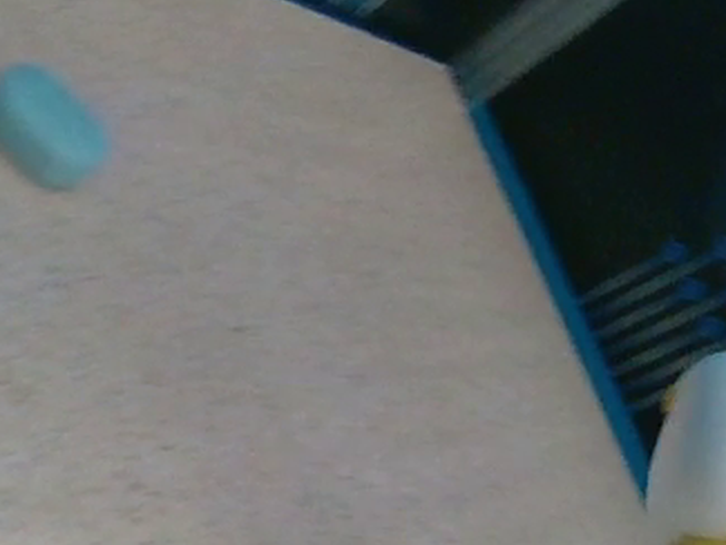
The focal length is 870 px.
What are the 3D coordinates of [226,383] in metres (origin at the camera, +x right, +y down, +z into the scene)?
(-0.069, 0.056, 0.431)

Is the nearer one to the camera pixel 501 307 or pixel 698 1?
pixel 501 307

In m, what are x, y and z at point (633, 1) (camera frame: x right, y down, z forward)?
(0.239, -0.240, 0.828)

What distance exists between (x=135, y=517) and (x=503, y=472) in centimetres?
30.1

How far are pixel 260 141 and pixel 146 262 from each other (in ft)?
0.518

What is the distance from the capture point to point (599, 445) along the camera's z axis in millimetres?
707

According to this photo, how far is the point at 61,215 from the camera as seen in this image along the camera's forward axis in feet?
1.332

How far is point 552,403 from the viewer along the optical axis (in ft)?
2.245

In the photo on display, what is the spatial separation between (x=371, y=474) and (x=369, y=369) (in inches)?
2.84

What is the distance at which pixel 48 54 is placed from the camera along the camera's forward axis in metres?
0.456

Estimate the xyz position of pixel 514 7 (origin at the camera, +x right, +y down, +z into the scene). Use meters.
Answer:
(0.139, -0.244, 0.855)

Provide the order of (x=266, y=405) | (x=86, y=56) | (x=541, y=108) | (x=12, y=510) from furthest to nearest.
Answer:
(x=541, y=108)
(x=86, y=56)
(x=266, y=405)
(x=12, y=510)

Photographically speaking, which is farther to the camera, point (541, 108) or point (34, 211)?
point (541, 108)

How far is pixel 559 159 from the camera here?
2.830 feet

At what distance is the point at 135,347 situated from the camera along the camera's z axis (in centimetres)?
39.8

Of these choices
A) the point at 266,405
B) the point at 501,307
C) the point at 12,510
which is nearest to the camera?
the point at 12,510

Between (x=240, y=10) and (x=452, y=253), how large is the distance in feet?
0.777

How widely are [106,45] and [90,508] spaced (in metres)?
0.276

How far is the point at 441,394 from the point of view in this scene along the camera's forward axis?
571 millimetres

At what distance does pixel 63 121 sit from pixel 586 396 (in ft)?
1.623

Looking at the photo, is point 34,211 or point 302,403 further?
point 302,403

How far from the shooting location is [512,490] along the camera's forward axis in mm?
578

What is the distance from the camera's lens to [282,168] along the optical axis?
1.862 feet
